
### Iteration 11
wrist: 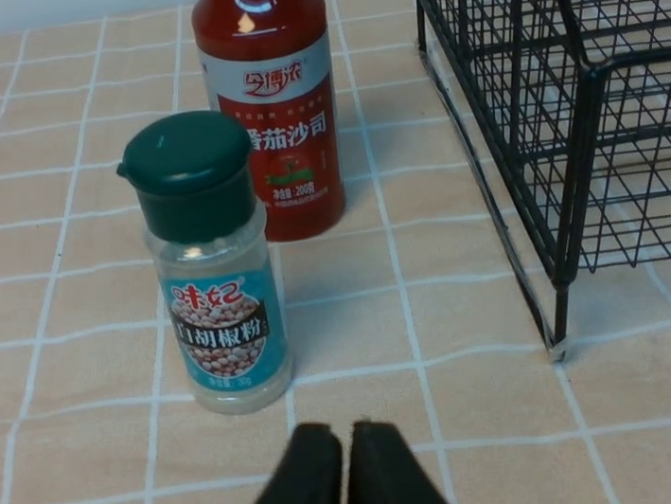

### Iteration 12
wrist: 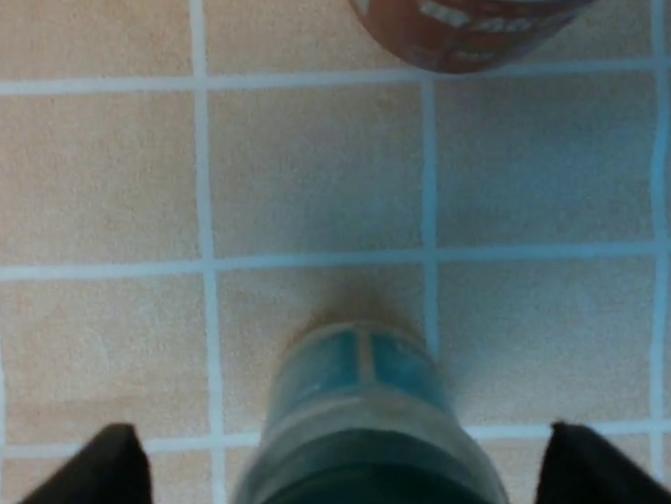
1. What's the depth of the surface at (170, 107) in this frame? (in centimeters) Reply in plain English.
Along the camera's viewing axis, the surface at (170, 107) is 18.2 cm out.
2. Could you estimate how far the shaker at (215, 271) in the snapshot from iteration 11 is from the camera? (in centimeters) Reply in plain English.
The camera sees the shaker at (215, 271) in the snapshot from iteration 11 at a depth of 25.3 cm.
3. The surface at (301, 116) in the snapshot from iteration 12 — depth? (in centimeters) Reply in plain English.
The surface at (301, 116) in the snapshot from iteration 12 is at a depth of 18.2 cm.
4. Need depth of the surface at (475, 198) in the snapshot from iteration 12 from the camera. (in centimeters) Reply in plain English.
From the lens, the surface at (475, 198) in the snapshot from iteration 12 is about 18.2 cm away.
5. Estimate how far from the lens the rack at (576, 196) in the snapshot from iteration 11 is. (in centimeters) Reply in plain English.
The image puts the rack at (576, 196) in the snapshot from iteration 11 at a depth of 24.5 cm.
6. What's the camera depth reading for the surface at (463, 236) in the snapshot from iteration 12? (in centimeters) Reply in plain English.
The camera sees the surface at (463, 236) in the snapshot from iteration 12 at a depth of 18.3 cm.
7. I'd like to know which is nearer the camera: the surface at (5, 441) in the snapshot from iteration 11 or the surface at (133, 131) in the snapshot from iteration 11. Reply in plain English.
Comparing how far the surface at (5, 441) in the snapshot from iteration 11 and the surface at (133, 131) in the snapshot from iteration 11 are from the camera, the nearer is the surface at (5, 441) in the snapshot from iteration 11.
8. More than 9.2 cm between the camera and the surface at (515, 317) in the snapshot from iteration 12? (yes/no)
yes
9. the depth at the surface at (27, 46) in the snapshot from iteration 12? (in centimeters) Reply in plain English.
From the lens, the surface at (27, 46) in the snapshot from iteration 12 is about 18.2 cm away.
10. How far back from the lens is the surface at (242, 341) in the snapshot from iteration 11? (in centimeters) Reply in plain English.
The image puts the surface at (242, 341) in the snapshot from iteration 11 at a depth of 27.5 cm.
